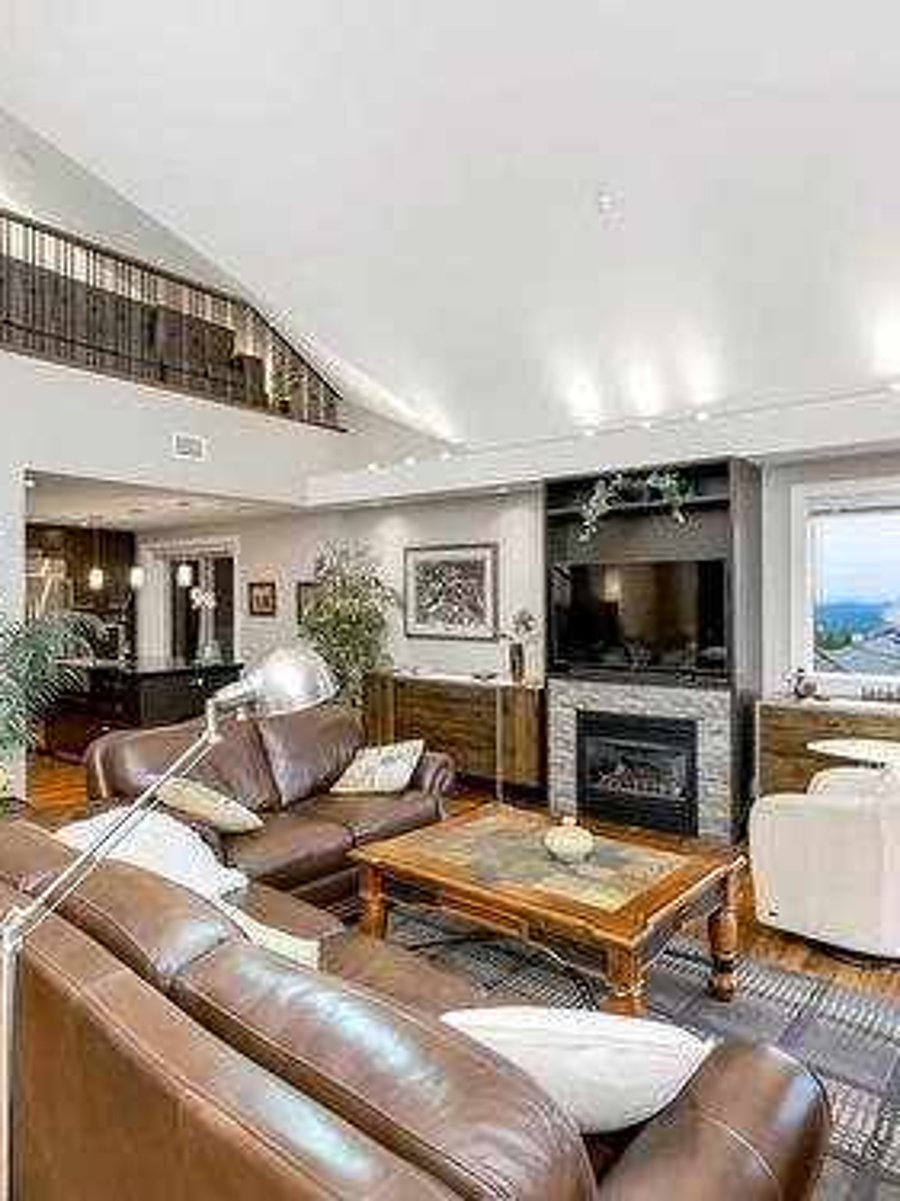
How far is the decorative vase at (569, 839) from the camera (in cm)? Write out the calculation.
Opposite edges: (550, 825), (586, 859)
Actual size ~ 17.3 cm
Size in the image = sqrt((586 - 550)**2 + (859 - 825)**2) = 50 px
Focal length ~ 790 px
Depth = focal length * actual size / size in the image = 790 * 17.3 / 50 = 273.3 cm
